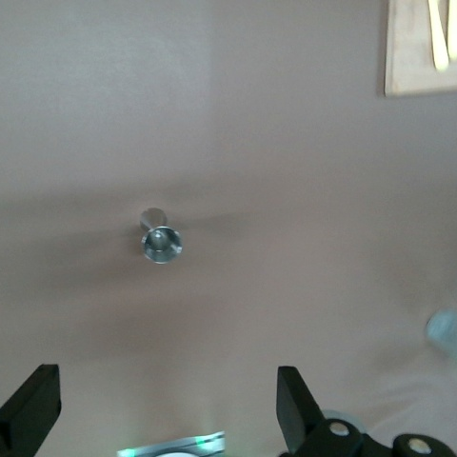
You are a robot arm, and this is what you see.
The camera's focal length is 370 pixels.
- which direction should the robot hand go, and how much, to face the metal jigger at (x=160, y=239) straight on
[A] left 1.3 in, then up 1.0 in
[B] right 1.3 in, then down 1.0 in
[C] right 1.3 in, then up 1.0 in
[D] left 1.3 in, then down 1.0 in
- A
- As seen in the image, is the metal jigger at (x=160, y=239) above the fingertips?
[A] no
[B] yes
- B
